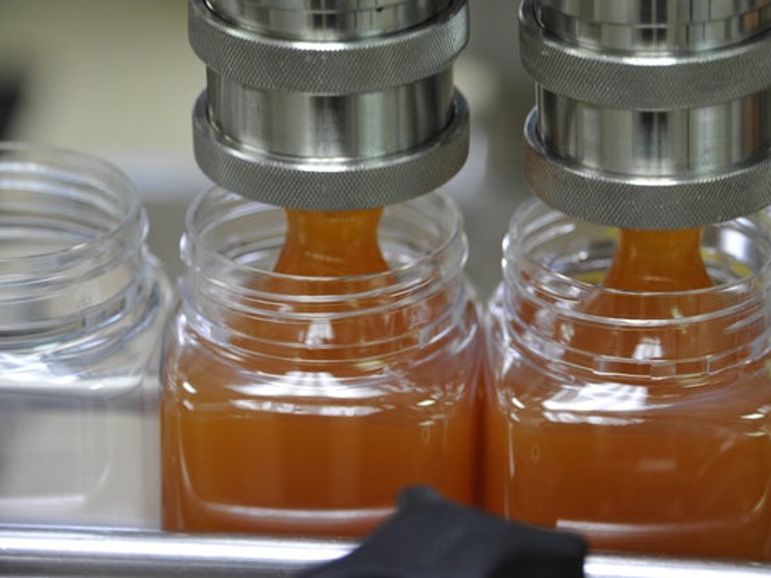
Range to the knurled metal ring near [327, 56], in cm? approximately 59.7 cm
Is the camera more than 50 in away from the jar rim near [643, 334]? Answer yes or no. no
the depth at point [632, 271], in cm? approximately 64.1 cm
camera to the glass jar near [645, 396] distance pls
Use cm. approximately 62.9 cm
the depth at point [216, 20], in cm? approximately 61.1 cm
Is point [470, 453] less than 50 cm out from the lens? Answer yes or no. no
